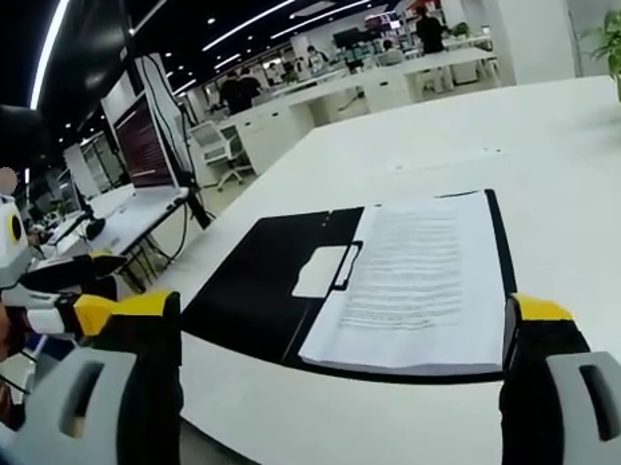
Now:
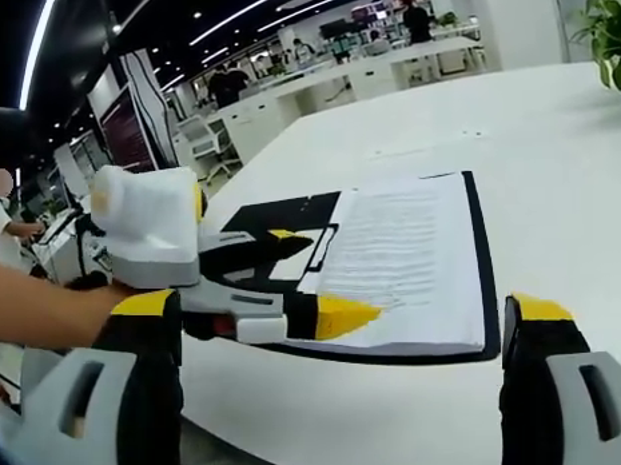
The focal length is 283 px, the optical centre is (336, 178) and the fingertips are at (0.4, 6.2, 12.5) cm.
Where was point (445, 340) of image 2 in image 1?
[474, 360]
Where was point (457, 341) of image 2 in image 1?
[486, 361]
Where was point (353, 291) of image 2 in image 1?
[381, 312]
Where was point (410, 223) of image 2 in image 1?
[436, 243]
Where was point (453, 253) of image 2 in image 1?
[479, 273]
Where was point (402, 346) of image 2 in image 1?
[432, 367]
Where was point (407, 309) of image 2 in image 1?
[437, 330]
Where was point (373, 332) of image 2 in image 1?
[402, 352]
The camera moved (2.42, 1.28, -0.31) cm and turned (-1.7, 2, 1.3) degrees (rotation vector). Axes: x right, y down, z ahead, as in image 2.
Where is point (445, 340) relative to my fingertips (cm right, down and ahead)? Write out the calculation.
Same point in image 1: (474, 360)
Lens distortion: too large to triangulate
Depth by eye ≈ 20.1 cm
Right of the camera ≈ 9.3 cm
Down from the camera ≈ 13.8 cm
Offset = (right, down, depth) - fingertips = (9.3, 13.8, 20.1) - (0.4, 6.2, 12.5) = (8.9, 7.6, 7.6) cm
Between the fingers? no
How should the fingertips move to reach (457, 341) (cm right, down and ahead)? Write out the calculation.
Same point in image 1: (486, 361)
Lens distortion: too large to triangulate
Depth by eye ≈ 19.5 cm
Right of the camera ≈ 10.2 cm
Down from the camera ≈ 13.8 cm
Offset = (right, down, depth) - fingertips = (10.2, 13.8, 19.5) - (0.4, 6.2, 12.5) = (9.8, 7.6, 7.0) cm
Between the fingers? no
